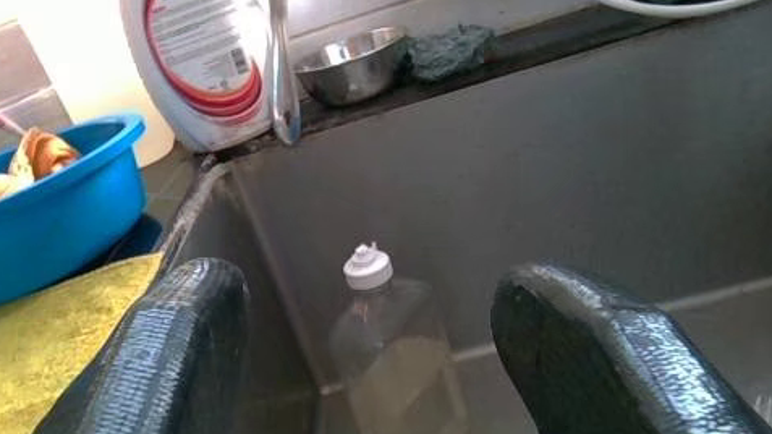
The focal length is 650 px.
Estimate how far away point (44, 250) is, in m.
0.321
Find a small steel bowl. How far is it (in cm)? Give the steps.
Pixel: (352, 70)
Endpoints: (304, 87), (403, 52)
Size in pixels = √((403 − 304)² + (87 − 52)²) = 105 px
Physical size ≈ 7.3 cm
Distance = focal length × physical size / size in pixels = 650 × 7.3 / 105 = 45.2 cm
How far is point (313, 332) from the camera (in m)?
0.524
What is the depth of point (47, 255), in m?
0.323
